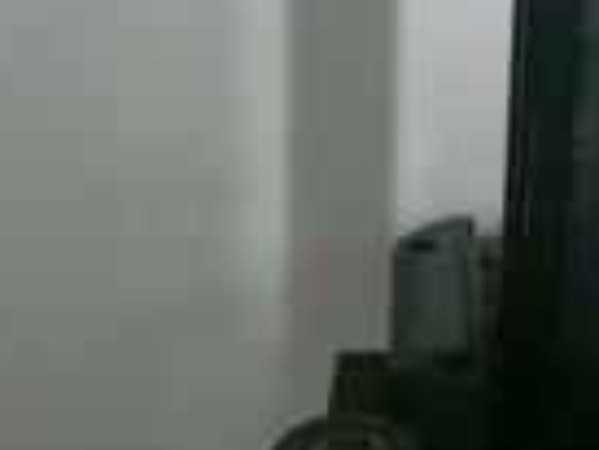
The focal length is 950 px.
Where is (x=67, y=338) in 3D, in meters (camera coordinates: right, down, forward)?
(-0.043, 0.022, 0.186)

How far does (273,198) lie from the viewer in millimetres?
175

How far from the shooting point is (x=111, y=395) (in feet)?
0.613

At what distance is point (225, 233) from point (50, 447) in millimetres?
56

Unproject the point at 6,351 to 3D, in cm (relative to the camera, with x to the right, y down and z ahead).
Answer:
(-5.5, 2.4, 18.8)

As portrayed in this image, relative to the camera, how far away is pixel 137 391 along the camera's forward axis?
186 mm

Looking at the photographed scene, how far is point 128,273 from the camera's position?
0.182 meters

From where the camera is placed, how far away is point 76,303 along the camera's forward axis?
0.184m

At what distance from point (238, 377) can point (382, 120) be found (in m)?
0.056

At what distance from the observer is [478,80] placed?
0.543ft

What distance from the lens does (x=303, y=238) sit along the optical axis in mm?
176

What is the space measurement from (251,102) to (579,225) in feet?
0.338

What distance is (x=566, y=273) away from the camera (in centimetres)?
7.8

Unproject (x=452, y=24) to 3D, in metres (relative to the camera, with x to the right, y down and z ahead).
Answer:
(0.027, -0.035, 0.165)

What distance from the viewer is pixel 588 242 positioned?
7.7cm

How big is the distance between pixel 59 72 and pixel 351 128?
5.3 centimetres
